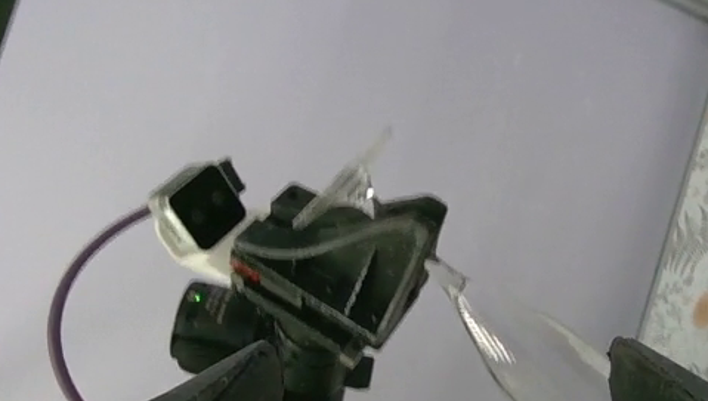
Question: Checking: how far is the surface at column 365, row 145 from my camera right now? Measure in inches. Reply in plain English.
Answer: The camera sees the surface at column 365, row 145 at a depth of 37 inches.

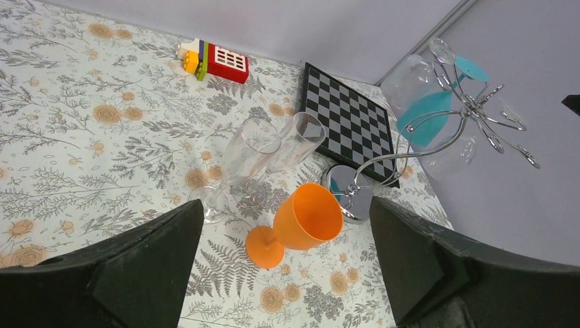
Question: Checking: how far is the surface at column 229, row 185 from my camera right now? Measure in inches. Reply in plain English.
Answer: The camera sees the surface at column 229, row 185 at a depth of 21 inches.

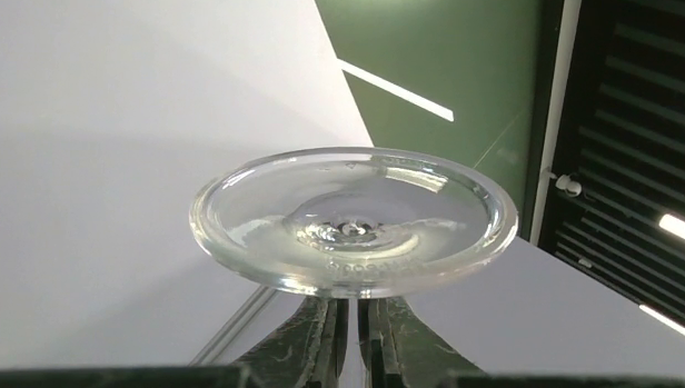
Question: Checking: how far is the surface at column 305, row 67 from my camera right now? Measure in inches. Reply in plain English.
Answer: The camera sees the surface at column 305, row 67 at a depth of 33 inches.

